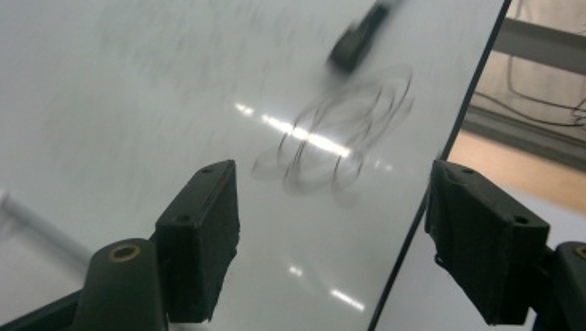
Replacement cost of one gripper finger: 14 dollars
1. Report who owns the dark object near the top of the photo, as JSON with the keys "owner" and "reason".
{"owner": null, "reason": "The photo can't show who owns it."}
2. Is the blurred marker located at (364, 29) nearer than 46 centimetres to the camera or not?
yep
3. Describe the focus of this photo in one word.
Blurry
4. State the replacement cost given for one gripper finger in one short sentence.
One gripper finger costs 14 dollars to replace.
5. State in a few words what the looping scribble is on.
A shiny white surface
